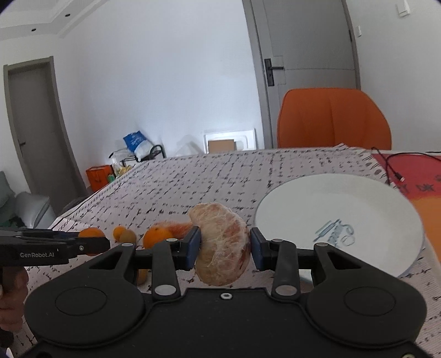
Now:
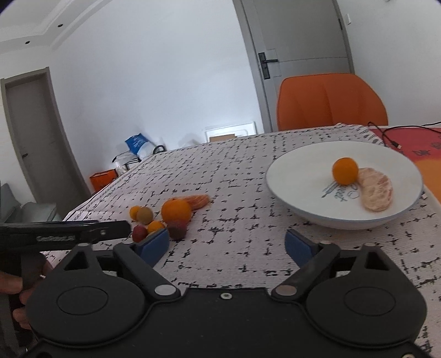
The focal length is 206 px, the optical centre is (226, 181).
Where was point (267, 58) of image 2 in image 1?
[273, 65]
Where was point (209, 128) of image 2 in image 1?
[209, 132]
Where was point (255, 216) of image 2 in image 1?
hidden
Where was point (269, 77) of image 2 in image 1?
[273, 84]
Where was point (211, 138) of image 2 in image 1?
[209, 142]
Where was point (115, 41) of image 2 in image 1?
[121, 35]
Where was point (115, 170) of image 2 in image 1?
[111, 166]
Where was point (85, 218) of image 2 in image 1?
[71, 229]
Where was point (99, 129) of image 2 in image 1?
[98, 124]
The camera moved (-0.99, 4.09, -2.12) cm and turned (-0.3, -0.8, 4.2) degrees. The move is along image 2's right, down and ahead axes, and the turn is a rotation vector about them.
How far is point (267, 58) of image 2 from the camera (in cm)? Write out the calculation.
Same point in image 1: (273, 65)
Lens distortion: too large to triangulate
Estimated depth ≈ 142.7 cm
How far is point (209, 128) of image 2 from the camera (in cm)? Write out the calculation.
Same point in image 1: (209, 132)
Lens distortion: small
With the camera's turn undone = (209, 132) rotated by (0.3, 0.8, -4.2) degrees = (208, 132)
Disparity in y = 132 - 128 = 4 px, too small to triangulate
Estimated depth ≈ 183.8 cm
